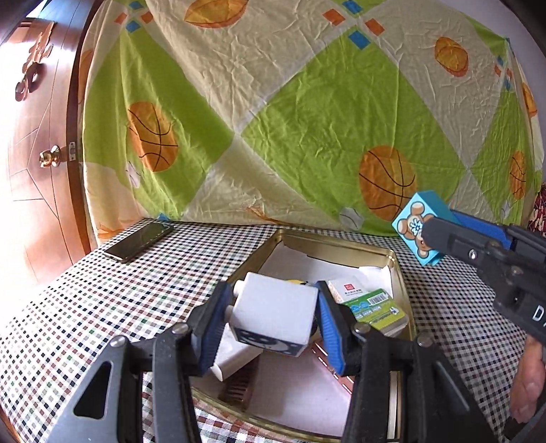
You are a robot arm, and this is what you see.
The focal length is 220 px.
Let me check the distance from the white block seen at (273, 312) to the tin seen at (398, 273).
23.8 cm
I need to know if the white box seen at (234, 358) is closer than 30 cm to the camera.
Yes
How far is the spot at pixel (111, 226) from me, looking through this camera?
47.0 cm
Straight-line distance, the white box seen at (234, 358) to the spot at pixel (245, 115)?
39.3 cm
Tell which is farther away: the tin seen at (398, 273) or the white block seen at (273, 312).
The tin
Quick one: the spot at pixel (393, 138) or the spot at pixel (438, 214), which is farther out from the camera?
The spot at pixel (393, 138)
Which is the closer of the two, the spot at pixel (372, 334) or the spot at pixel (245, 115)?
The spot at pixel (372, 334)
